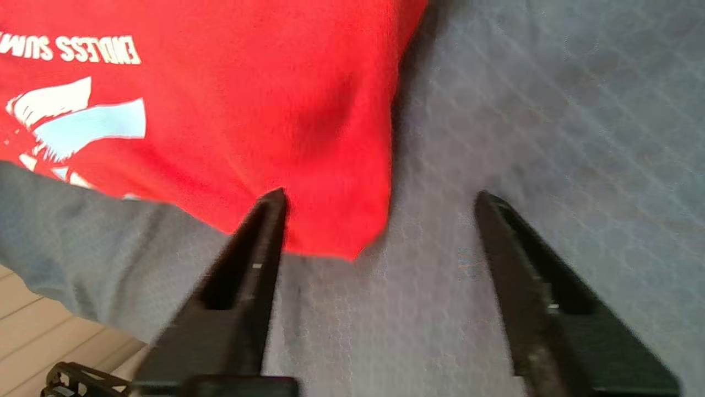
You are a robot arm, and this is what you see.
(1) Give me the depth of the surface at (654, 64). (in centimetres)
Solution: 9.5cm
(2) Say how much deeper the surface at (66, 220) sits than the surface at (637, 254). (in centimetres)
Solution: 15.8cm
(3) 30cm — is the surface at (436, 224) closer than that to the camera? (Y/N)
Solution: Y
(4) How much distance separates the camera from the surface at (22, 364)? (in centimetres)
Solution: 111.0cm
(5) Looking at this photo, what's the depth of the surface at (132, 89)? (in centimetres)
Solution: 15.5cm
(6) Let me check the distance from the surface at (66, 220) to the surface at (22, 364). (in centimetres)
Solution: 127.4cm
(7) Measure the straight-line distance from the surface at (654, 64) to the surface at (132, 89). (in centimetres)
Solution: 18.9cm
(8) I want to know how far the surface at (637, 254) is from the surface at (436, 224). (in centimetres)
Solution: 6.4cm
